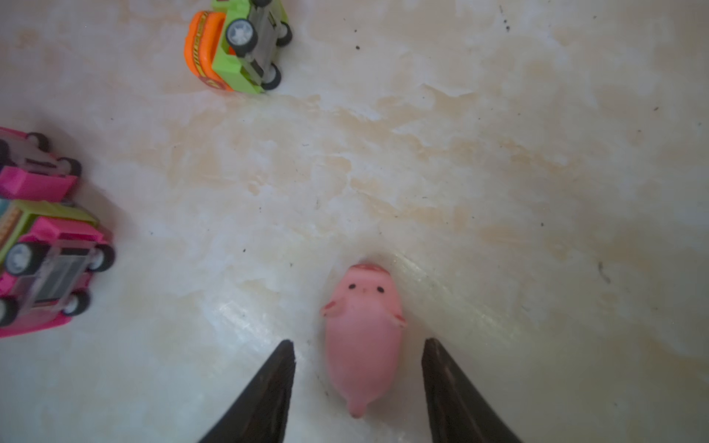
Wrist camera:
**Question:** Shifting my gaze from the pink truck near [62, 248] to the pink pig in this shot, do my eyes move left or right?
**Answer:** right

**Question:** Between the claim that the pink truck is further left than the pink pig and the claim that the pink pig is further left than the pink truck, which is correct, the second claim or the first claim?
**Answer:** the first claim

